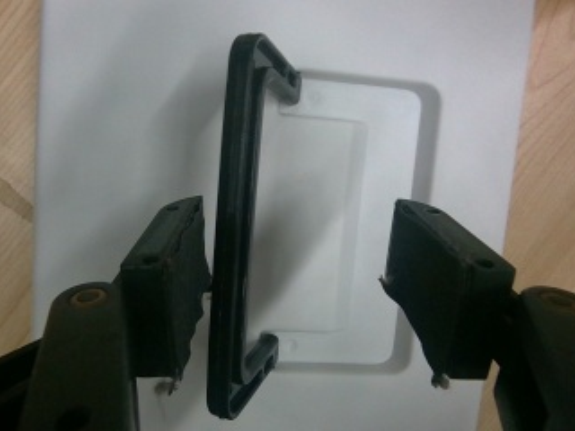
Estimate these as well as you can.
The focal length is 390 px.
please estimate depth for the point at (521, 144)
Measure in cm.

That's 18.0 cm.

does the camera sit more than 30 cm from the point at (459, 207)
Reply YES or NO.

NO.

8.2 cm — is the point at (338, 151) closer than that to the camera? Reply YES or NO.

NO.

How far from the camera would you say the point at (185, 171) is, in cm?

About 14.3 cm.

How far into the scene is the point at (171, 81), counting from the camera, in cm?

It's 13.9 cm away.

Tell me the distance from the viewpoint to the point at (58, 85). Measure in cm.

Estimated at 13.2 cm.

